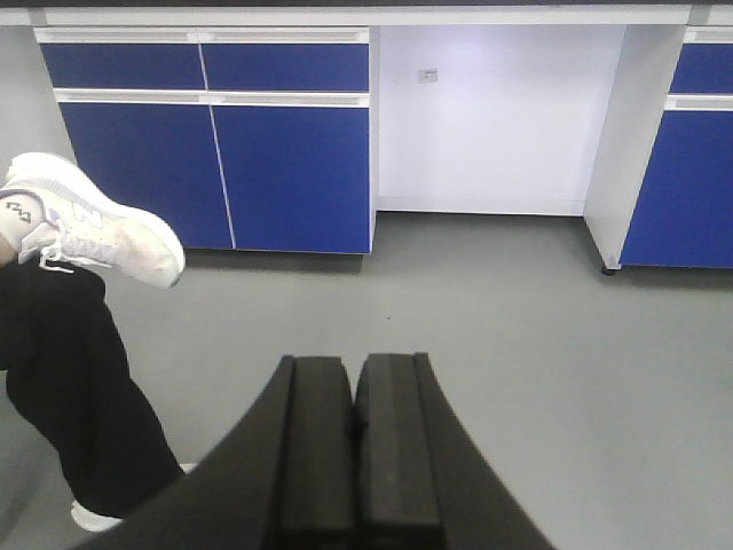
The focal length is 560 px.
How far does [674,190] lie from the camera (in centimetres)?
136.8

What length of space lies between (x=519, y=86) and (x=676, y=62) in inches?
18.18

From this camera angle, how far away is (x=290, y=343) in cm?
140.3

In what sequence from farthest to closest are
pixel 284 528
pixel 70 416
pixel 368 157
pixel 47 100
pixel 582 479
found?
pixel 47 100 > pixel 368 157 > pixel 582 479 > pixel 70 416 > pixel 284 528

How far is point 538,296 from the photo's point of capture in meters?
1.527

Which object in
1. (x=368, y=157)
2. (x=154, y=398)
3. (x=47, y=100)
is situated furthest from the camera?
(x=47, y=100)

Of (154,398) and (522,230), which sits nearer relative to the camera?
(154,398)

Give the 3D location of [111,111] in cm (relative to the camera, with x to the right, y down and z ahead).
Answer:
(-60.2, -35.0, 142.0)

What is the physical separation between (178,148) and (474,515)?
1490mm

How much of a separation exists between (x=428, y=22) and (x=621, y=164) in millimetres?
668

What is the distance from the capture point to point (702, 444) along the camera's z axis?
112.0cm

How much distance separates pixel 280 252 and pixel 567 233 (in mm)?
899

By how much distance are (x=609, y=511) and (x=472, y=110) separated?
109.5 cm

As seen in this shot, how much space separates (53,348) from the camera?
0.734 metres

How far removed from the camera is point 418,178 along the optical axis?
180.4cm

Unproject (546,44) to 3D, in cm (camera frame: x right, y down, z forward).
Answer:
(52.3, -56.3, 154.2)

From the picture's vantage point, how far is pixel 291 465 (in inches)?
3.33

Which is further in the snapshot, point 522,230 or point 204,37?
point 522,230

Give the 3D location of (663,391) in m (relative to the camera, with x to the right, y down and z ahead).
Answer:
(0.672, 0.301, 1.238)

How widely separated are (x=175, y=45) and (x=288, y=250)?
0.595 meters

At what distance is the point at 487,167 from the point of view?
1760mm

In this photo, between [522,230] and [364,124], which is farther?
[522,230]

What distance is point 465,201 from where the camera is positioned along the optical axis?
183.3 cm
